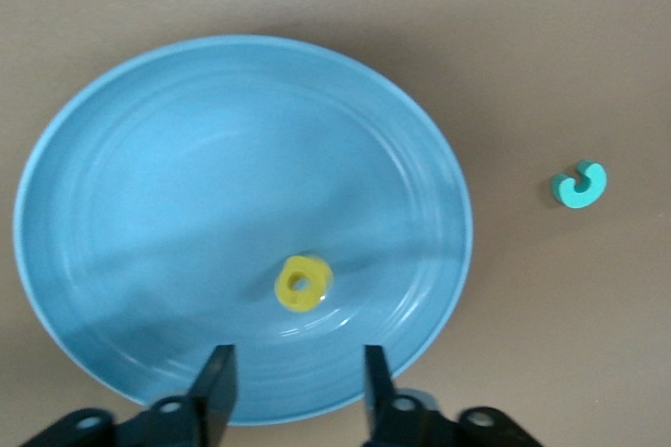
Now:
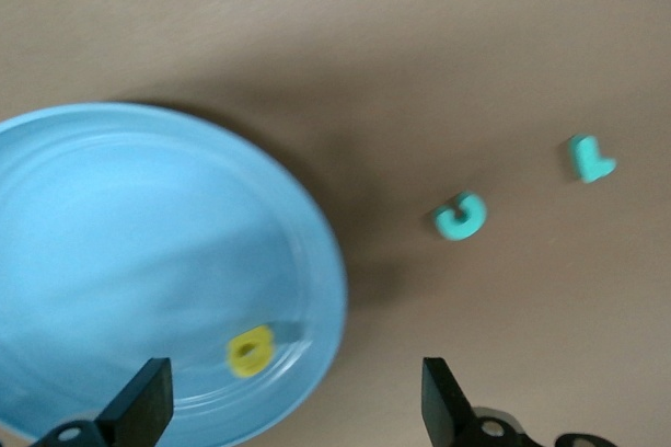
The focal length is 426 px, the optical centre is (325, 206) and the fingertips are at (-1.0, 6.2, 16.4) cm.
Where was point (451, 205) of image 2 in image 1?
[572, 173]
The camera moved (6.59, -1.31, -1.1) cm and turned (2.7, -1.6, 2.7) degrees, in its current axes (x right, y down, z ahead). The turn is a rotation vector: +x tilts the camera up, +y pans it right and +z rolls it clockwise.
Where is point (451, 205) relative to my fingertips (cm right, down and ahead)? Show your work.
In image 1: (572, 173)
Lens distortion: small
With the camera's turn undone = (572, 173) rotated by (-2.7, 1.6, -2.7) degrees = (586, 181)
Disparity in x = 586 - 451 = 135 px
Pixels from centre = 586 - 325 = 261 px
Depth = (focal length × move right - pixels from centre × move ahead) / disparity = (426 × 6.59 - 261 × (-1.1)) / 135 = (2807.34 - (-287.1)) / 135 = 3094.44 / 135 = 22.9 cm
Right of the camera = (x - centre x) × depth / focal length = (451 - 325) × 22.9 / 426 = 6.8 cm
Down from the camera = (y - centre y) × depth / focal length = (205 - 206) × 22.9 / 426 = -0.1 cm
Offset = (right, down, depth) - fingertips = (6.8, -0.1, 22.9) - (-1.0, 6.2, 16.4) = (7.8, -6.3, 6.5) cm
Would closing now pinch that exact spot? no
